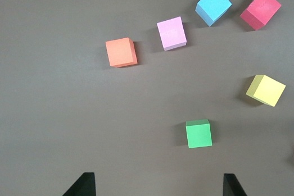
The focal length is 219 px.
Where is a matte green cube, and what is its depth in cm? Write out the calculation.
Location: (198, 133)
Endpoints: (186, 135), (210, 132)
Size in the image = √((210 − 186)² + (135 − 132)²) = 24 px
Actual size ≈ 6.3 cm
Depth = focal length × actual size ÷ size in the image = 219 × 6.3 ÷ 24 = 57.5 cm
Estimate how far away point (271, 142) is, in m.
0.627
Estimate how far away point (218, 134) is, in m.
0.627
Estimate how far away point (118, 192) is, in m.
0.655
